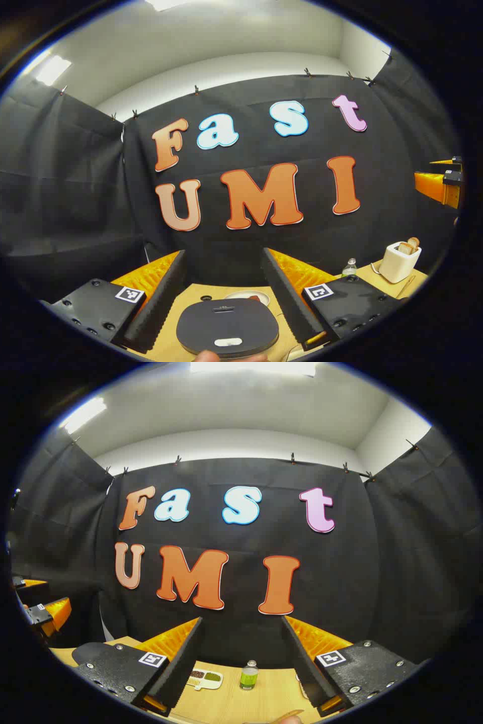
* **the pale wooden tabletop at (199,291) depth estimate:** 25 inches.
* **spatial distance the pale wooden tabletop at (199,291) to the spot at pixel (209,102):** 49 inches.
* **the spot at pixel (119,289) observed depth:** 2 inches.
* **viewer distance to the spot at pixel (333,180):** 26 inches.
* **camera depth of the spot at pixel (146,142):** 37 inches.
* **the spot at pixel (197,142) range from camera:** 33 inches.
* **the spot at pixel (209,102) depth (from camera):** 35 inches.
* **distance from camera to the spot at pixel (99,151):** 28 inches.
